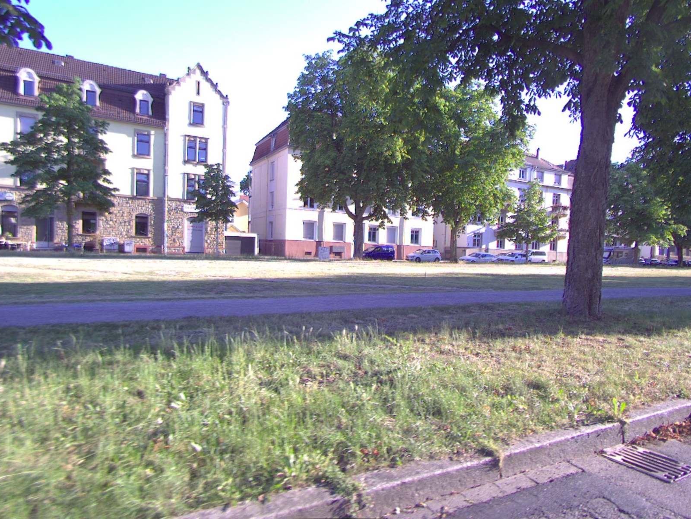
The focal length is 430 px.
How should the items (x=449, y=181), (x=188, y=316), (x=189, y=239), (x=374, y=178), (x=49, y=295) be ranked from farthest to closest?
(x=189, y=239), (x=449, y=181), (x=374, y=178), (x=49, y=295), (x=188, y=316)

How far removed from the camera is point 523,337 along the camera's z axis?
662 centimetres

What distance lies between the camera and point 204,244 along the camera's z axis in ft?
136

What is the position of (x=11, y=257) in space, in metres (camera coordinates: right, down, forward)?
(-16.29, -0.09, 20.68)

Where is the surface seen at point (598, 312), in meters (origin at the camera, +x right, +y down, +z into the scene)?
(5.11, 1.02, 8.59)

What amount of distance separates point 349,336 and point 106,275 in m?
11.6

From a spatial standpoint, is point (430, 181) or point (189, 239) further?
point (189, 239)

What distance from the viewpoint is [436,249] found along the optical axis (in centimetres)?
6164

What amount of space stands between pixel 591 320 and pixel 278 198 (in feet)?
136

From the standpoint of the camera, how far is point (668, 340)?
6878 millimetres

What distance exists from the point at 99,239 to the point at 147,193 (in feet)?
18.5

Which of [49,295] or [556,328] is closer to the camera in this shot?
[556,328]

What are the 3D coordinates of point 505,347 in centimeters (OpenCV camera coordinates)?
(222, 117, 592)

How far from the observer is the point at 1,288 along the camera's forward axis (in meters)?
10.2

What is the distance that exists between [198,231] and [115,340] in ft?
124

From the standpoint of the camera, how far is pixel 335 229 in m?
48.6

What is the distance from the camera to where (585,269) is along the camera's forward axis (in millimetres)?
8292

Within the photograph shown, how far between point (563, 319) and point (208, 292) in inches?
326

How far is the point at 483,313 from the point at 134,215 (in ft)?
141

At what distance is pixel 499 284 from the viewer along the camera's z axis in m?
16.2

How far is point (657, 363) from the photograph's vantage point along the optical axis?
5.59 m

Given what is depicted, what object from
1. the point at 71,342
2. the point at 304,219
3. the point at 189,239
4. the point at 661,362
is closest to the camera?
the point at 71,342
